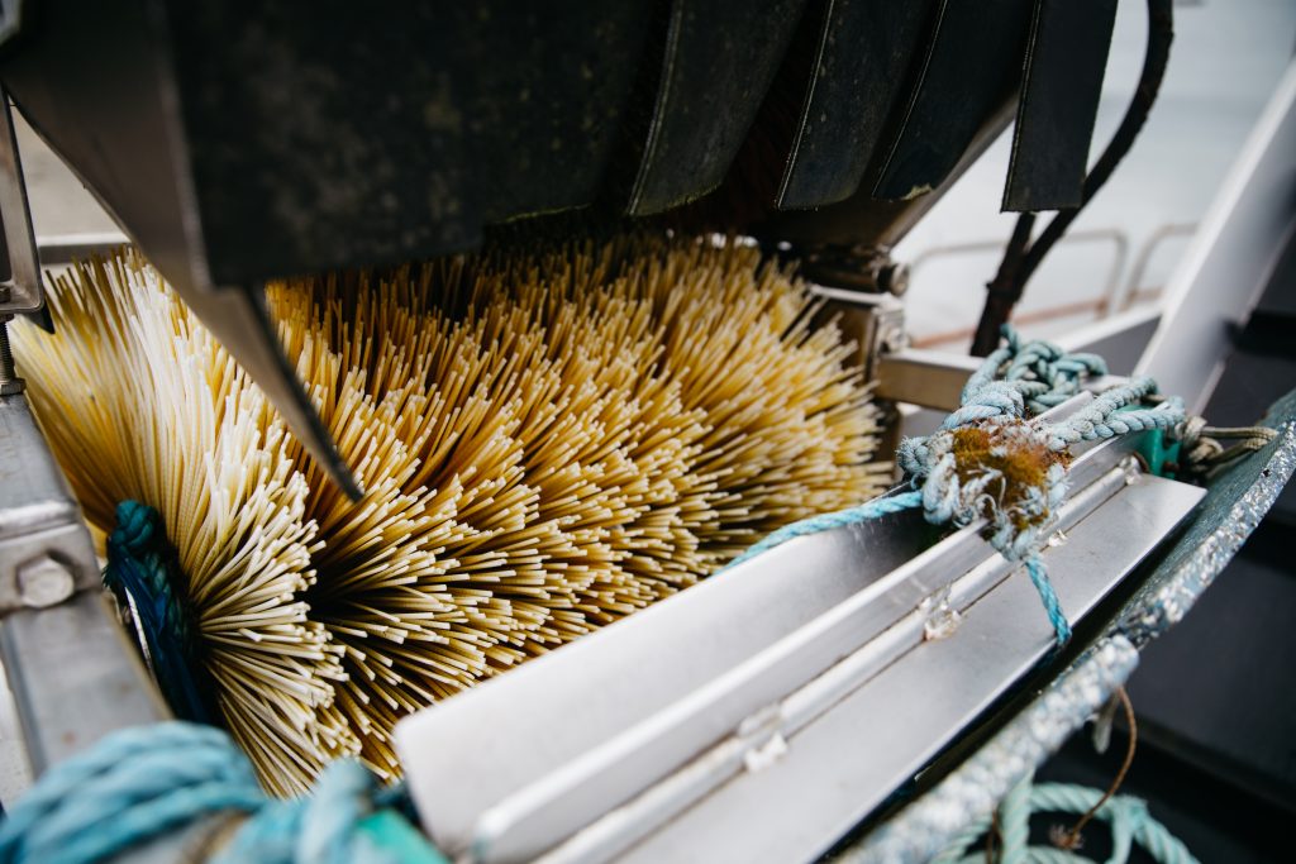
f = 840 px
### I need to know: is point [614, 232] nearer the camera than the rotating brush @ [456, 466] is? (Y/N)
N

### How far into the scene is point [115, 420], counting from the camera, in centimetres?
69.4 centimetres

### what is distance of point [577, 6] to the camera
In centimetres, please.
50.3 centimetres

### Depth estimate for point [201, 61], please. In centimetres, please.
35.7 centimetres

